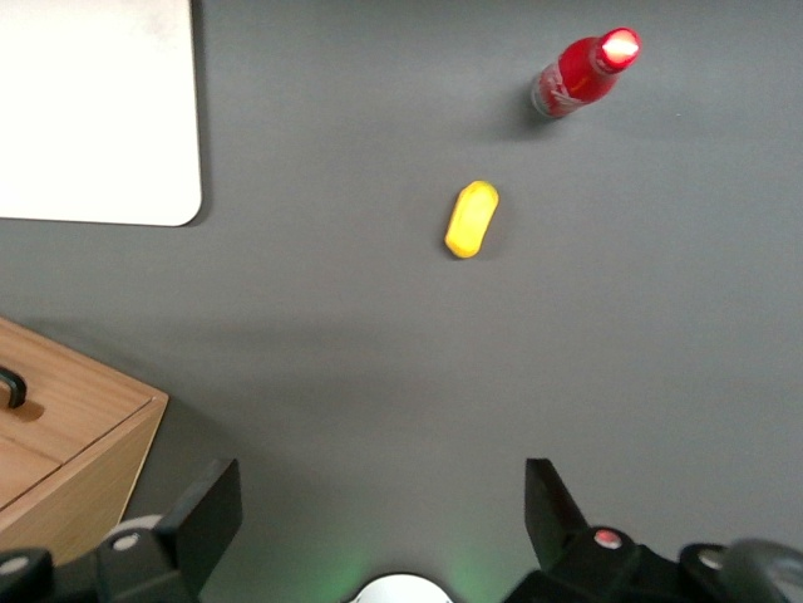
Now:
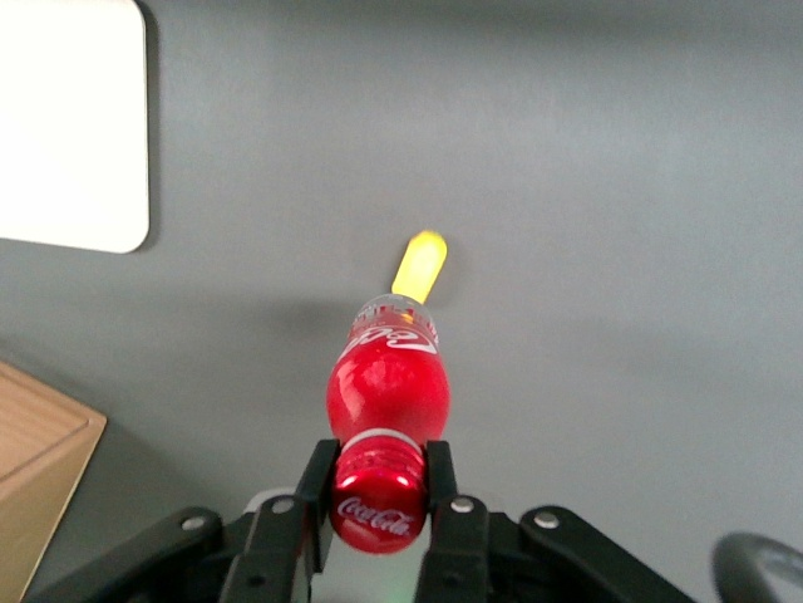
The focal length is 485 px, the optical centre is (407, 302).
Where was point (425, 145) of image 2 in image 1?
[470, 95]
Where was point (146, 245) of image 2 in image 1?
[199, 218]
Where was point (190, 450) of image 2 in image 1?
[251, 421]
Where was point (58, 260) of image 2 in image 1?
[114, 240]
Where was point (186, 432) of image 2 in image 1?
[247, 403]
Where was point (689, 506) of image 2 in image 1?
[749, 441]
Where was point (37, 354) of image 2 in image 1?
[97, 336]
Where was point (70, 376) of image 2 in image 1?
[131, 355]
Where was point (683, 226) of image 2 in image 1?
[728, 158]
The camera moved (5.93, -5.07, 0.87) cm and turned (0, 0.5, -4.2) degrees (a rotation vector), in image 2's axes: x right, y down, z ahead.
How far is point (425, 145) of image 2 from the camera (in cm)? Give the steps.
Match in image 1: (470, 95)
Lens distortion: small
With the camera's turn undone = (470, 95) rotated by (0, -0.5, 4.2) degrees = (481, 100)
Shift in x = 481 − 425 = 56 px
Pixels from centre = 481 − 407 = 74 px
Depth = (focal length × move right − pixels from centre × move ahead) ÷ shift = (485 × 5.93 − 74 × 0.87) ÷ 56 = (2876.05 − 64.38) ÷ 56 = 2811.67 ÷ 56 = 50.2 cm
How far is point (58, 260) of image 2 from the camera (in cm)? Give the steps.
Match in image 1: (114, 240)
Lens distortion: small
With the camera's turn undone = (114, 240) rotated by (0, -0.5, 4.2) degrees = (114, 218)
Shift in x = 114 − 58 = 56 px
Pixels from centre = 114 − 407 = -293 px
Depth = (focal length × move right − pixels from centre × move ahead) ÷ shift = (485 × 5.93 − (-293) × 0.87) ÷ 56 = (2876.05 − (-254.91)) ÷ 56 = 3130.96 ÷ 56 = 55.9 cm
